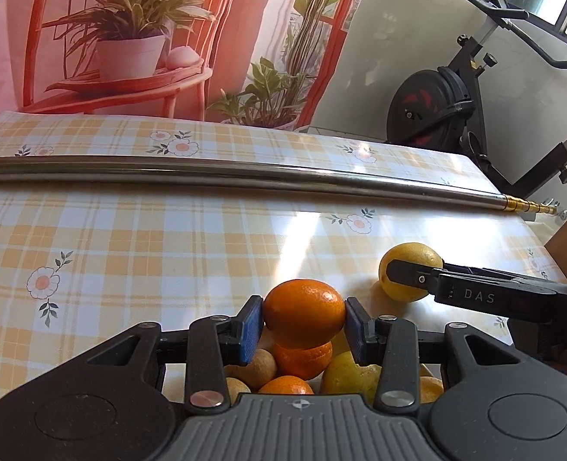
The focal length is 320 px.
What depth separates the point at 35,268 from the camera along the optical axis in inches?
8.38

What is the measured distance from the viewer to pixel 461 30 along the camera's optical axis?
1.216m

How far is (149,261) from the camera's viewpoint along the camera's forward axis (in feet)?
0.840

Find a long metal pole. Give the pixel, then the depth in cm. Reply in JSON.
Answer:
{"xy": [265, 176], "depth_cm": 34.0}

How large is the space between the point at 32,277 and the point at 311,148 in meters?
0.385

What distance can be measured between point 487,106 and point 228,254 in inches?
55.72

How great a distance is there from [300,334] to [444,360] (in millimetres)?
62

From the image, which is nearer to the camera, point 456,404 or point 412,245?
point 456,404

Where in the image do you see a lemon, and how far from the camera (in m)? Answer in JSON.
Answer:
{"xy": [349, 373], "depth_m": 0.188}

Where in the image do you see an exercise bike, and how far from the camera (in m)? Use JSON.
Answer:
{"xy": [460, 107], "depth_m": 1.018}

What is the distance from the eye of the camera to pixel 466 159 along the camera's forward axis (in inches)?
24.68

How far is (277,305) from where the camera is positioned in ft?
0.437

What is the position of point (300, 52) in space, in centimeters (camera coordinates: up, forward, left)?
(50.8, 82.6, -4.3)

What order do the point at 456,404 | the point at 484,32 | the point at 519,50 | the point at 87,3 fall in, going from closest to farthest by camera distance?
the point at 456,404 → the point at 87,3 → the point at 484,32 → the point at 519,50

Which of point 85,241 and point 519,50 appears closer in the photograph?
point 85,241

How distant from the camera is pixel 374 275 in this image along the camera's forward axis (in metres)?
0.312

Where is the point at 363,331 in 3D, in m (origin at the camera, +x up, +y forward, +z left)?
(-0.035, 0.106, -0.027)

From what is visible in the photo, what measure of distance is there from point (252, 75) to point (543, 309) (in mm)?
812

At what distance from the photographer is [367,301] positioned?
0.945ft

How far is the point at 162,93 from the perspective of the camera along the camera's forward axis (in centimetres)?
60.0
